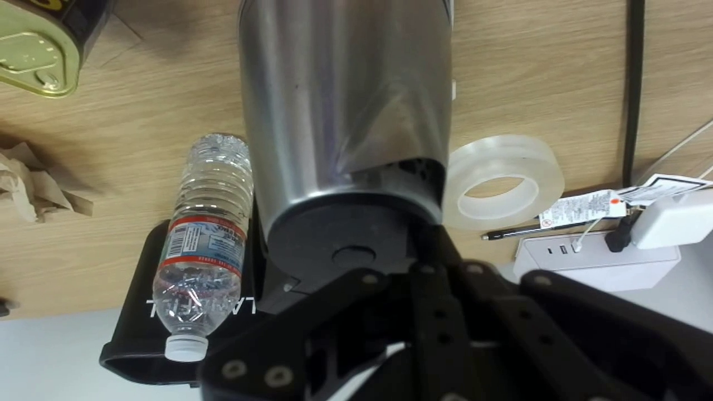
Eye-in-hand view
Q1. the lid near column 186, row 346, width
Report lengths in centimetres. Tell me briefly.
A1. Somewhere near 2.8 cm.

